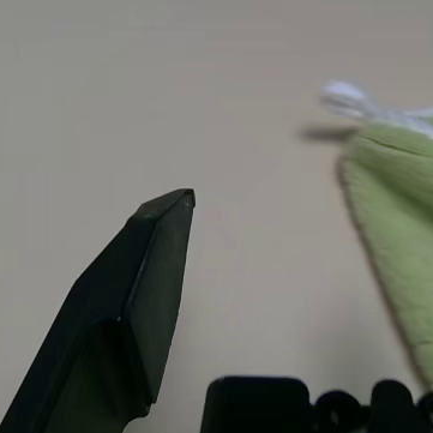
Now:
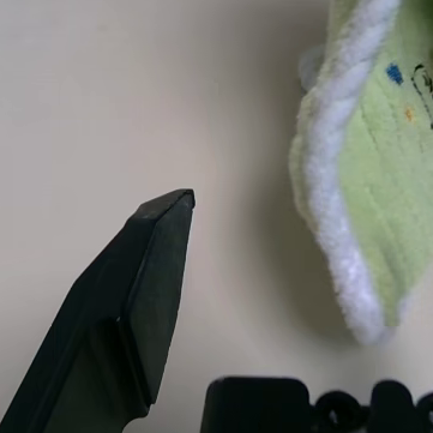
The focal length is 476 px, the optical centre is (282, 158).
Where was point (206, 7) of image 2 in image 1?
[228, 16]
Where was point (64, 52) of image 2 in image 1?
[110, 70]
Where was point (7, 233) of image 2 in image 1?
[98, 227]
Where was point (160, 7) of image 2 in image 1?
[186, 21]
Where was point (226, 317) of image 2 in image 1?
[304, 273]
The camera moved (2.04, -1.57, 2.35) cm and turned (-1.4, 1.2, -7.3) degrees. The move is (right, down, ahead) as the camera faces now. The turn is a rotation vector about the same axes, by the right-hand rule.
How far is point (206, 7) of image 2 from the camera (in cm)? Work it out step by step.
Match in image 1: (228, 16)
Lens distortion: small
Without the rotation = (228, 16) rotated by (1.4, -1.2, 7.3) degrees = (237, -3)
Parallax in x = 237 − 206 = 31 px
Pixels from centre = 237 − 282 = -45 px
Depth = (focal length × move right − pixels from centre × move ahead) / parallax = (476 × 2.04 − (-45) × 2.35) / 31 = (971.04 − (-105.75)) / 31 = 1076.79 / 31 = 34.7 cm
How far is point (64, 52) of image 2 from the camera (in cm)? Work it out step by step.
Match in image 1: (110, 70)
Lens distortion: small
Without the rotation = (110, 70) rotated by (1.4, -1.2, 7.3) degrees = (111, 35)
Parallax in x = 111 − 64 = 47 px
Pixels from centre = 111 − 282 = -171 px
Depth = (focal length × move right − pixels from centre × move ahead) / parallax = (476 × 2.04 − (-171) × 2.35) / 47 = (971.04 − (-401.85)) / 47 = 1372.89 / 47 = 29.2 cm
